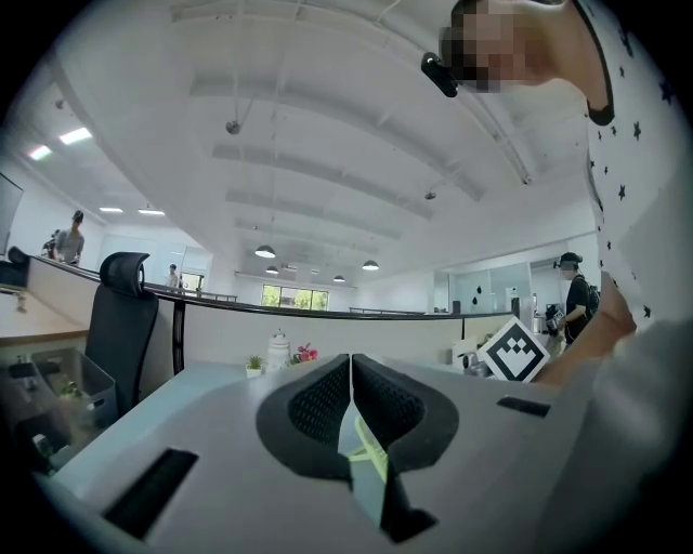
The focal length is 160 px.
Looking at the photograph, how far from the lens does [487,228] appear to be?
2889mm

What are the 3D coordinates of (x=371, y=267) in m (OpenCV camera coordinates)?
(0.746, -0.258, 4.939)

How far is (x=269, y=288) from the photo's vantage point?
18.925ft

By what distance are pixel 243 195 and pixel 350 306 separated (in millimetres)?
5096

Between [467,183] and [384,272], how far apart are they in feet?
13.156

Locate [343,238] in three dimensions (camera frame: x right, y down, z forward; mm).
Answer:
(-128, -1317, 5612)

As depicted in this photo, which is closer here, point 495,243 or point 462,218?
point 495,243

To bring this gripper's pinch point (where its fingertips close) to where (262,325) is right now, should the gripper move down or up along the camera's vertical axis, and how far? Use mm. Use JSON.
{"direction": "down", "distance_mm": 154}

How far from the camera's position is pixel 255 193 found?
143.10 inches

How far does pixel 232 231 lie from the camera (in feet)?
14.715

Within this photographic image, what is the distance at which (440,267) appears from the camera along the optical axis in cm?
405.5

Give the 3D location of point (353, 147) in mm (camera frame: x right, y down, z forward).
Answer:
(108, -2293, 2473)

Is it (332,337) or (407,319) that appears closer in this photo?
(332,337)

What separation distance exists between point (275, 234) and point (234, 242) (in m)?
1.536

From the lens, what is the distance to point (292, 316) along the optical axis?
2.274 feet

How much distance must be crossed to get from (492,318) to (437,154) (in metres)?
2.750

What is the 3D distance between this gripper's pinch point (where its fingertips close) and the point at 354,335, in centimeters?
72.2

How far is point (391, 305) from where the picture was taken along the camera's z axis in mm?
5445

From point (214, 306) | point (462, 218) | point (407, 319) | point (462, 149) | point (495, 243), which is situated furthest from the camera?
point (462, 218)

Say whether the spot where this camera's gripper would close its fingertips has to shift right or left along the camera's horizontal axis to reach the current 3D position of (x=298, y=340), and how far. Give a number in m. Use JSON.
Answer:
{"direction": "left", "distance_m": 0.225}

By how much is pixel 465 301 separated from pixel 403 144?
16.016 feet

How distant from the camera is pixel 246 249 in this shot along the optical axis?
18.625 ft

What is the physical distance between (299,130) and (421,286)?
4838 millimetres

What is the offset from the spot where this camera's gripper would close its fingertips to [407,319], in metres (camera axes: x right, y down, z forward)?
(0.356, 0.211, 0.830)

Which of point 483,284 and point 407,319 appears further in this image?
point 483,284

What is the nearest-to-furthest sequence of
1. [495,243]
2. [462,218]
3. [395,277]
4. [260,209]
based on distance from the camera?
1. [495,243]
2. [462,218]
3. [260,209]
4. [395,277]

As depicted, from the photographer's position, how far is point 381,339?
33.31 inches
